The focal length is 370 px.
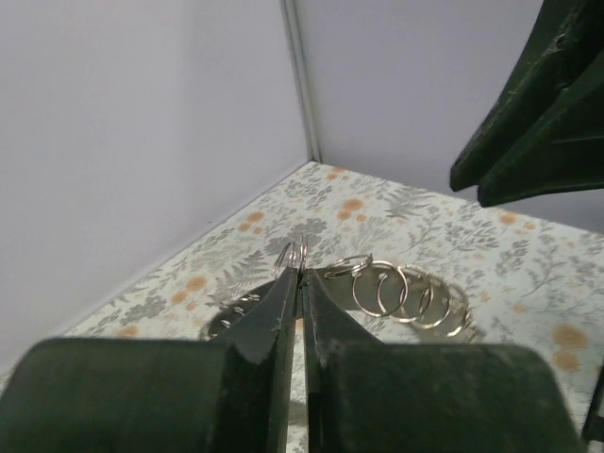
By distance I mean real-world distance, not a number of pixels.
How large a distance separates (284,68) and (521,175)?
32.20 inches

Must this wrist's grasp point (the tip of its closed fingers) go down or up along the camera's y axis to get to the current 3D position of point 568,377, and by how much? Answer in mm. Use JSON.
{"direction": "down", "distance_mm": 158}

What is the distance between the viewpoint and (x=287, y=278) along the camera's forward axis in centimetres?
13.1

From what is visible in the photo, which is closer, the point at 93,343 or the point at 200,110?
the point at 93,343

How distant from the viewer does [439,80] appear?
699mm

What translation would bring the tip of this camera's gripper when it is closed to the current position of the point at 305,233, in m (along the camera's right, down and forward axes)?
(0.006, -0.014, 0.607)

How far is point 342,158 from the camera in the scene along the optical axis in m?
0.984

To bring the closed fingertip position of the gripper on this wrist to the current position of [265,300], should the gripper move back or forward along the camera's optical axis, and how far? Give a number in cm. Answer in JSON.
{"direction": "back", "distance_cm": 4.2}

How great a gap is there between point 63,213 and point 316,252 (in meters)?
0.446

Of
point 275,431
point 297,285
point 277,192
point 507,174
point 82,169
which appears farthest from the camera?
point 277,192

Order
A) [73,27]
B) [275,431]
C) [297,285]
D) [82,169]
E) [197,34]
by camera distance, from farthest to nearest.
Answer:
[197,34] → [82,169] → [73,27] → [297,285] → [275,431]

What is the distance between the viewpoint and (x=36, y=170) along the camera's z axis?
57.1 cm

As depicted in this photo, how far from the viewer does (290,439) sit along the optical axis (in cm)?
44.1

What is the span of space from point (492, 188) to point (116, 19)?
2.179 feet

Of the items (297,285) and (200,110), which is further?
(200,110)

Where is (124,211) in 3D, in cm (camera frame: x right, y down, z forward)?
(-34.3, -3.7, 69.4)

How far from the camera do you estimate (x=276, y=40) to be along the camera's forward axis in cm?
83.2

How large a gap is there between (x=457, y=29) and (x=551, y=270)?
433 mm

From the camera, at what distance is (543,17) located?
16.4 centimetres

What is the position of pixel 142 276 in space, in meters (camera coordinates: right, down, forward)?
(-0.330, 0.091, 0.744)

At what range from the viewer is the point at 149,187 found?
718mm

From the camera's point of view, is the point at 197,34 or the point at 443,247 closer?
the point at 443,247

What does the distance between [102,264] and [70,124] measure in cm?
26.0

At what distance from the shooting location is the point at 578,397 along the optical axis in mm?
417

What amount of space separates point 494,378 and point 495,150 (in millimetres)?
161

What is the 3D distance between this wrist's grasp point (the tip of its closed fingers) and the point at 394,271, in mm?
42

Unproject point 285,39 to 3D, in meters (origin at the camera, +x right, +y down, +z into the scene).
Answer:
(-0.044, -0.448, 0.849)
